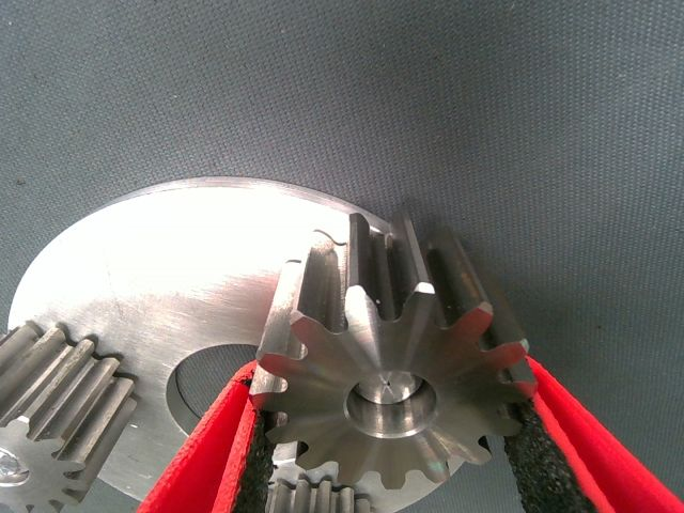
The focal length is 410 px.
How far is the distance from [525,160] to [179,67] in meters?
0.08

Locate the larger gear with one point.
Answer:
(390,375)

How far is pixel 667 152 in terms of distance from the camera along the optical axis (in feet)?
0.29

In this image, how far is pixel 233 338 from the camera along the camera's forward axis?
107 mm

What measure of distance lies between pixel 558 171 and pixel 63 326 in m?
0.13

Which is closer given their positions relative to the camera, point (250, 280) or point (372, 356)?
point (372, 356)

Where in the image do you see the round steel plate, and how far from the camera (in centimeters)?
(161, 266), 9.7 centimeters

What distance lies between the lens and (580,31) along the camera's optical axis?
0.257ft

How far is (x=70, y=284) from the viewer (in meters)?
0.10

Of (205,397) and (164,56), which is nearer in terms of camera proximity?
(164,56)

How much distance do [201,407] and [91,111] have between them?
92 millimetres

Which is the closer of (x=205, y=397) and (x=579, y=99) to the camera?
(x=579, y=99)

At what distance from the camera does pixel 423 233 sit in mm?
100

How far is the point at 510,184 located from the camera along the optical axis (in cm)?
9.3

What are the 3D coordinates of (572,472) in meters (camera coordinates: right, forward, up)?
(0.034, 0.061, -0.033)

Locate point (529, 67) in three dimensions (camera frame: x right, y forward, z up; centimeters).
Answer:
(3.6, 8.2, 3.7)

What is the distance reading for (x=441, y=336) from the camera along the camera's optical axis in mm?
66

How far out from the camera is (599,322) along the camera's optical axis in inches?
4.43

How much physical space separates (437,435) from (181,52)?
89mm
